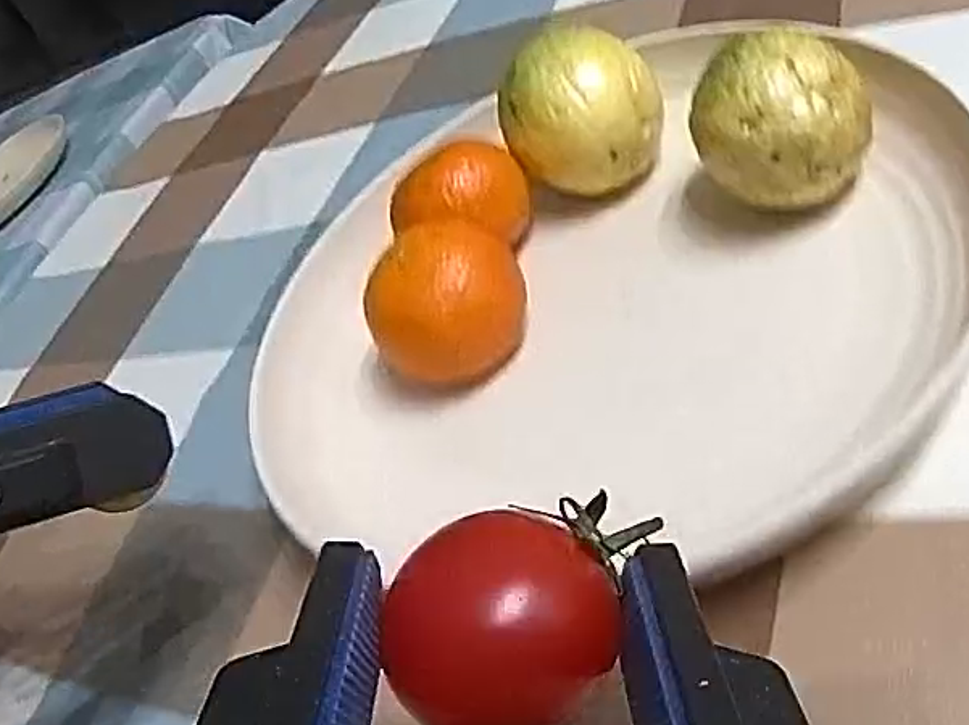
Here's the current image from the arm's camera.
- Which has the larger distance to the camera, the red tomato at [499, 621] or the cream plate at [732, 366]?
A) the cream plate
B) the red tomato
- A)
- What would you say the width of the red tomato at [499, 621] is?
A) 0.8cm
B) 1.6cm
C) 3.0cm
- C)
